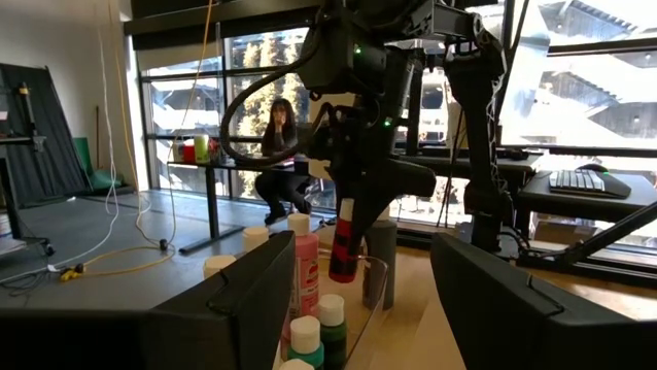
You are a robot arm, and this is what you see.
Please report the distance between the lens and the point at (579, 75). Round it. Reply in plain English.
Looking through the camera, the point at (579, 75) is about 2.7 m away.
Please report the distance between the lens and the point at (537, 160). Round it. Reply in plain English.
Looking through the camera, the point at (537, 160) is about 1.1 m away.
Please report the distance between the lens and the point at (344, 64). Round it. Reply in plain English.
Looking through the camera, the point at (344, 64) is about 0.3 m away.
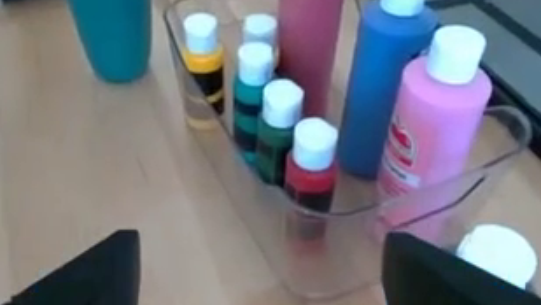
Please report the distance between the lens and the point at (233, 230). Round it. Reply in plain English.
Looking through the camera, the point at (233, 230) is about 0.4 m away.
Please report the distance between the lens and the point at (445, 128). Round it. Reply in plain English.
Looking through the camera, the point at (445, 128) is about 0.3 m away.
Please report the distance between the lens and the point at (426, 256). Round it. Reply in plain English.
Looking through the camera, the point at (426, 256) is about 0.1 m away.
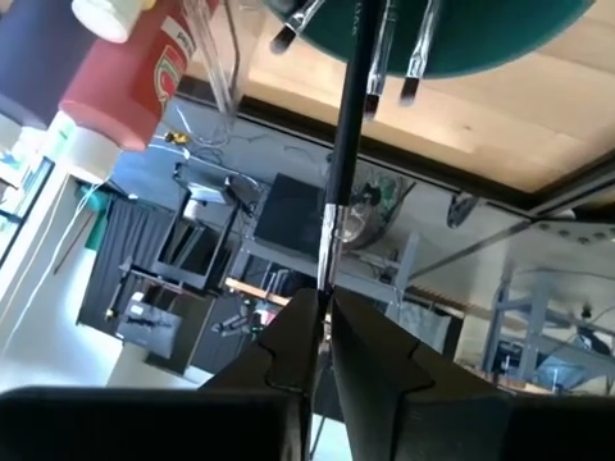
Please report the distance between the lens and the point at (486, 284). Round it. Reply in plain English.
Looking through the camera, the point at (486, 284) is about 3.7 m away.
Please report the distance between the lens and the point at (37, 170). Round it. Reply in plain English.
Looking through the camera, the point at (37, 170) is about 4.3 m away.
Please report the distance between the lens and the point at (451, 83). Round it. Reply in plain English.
Looking through the camera, the point at (451, 83) is about 0.3 m away.
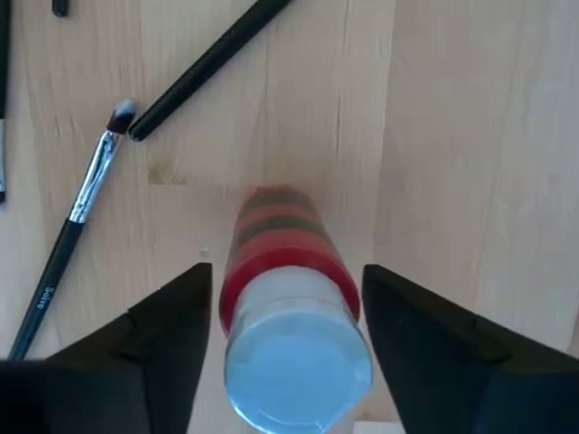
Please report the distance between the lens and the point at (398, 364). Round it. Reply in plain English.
Looking through the camera, the point at (398, 364) is about 0.1 m away.
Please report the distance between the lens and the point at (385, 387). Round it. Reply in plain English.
Looking through the camera, the point at (385, 387) is about 0.2 m away.
